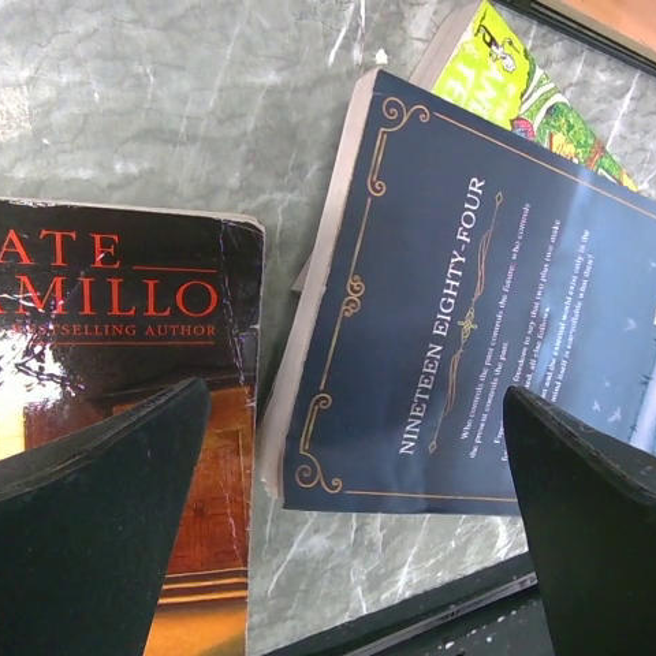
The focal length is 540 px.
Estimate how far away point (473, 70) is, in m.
0.201
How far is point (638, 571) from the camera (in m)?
0.073
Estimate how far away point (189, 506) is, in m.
0.181
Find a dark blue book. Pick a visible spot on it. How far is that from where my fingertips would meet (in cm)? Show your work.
Where the fingertips would meet: at (352, 395), depth ≈ 14.9 cm
Dark blue book: at (480, 267), depth ≈ 19.9 cm
Ahead = object depth - fingertip depth = 19.9 - 14.9 = 5.0 cm
Right of the fingertips ≈ 4.5 cm
Down from the fingertips ≈ -4.2 cm
Distance = √(ahead² + right² + down²) = √(5.0² + 4.5² + (-4.2)²) = 7.9 cm
